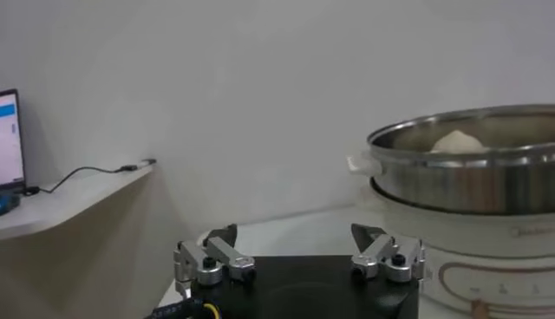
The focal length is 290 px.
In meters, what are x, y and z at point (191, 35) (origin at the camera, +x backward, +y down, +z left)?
(-0.668, -0.297, 0.210)

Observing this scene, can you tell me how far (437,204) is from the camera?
0.34 m

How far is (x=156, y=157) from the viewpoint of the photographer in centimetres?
73.6

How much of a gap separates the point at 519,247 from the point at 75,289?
104.9 centimetres

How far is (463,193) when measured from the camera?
31.1cm

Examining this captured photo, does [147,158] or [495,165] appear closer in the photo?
[495,165]

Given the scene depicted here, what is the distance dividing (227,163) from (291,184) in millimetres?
174

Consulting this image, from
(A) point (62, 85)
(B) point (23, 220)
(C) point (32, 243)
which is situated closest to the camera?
(B) point (23, 220)

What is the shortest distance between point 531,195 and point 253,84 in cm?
55.9

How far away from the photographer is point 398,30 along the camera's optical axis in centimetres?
64.8

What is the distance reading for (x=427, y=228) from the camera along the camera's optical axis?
1.172 feet

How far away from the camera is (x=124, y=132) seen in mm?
724

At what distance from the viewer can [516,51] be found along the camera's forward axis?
64.7 cm

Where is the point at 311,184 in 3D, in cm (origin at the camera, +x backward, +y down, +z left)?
(-73.9, 5.7, -8.1)

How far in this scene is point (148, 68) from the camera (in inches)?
27.07

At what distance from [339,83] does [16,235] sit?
65.9 cm

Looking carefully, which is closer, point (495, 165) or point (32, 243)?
point (495, 165)

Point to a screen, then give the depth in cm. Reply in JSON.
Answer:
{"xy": [9, 139], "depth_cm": 68.5}
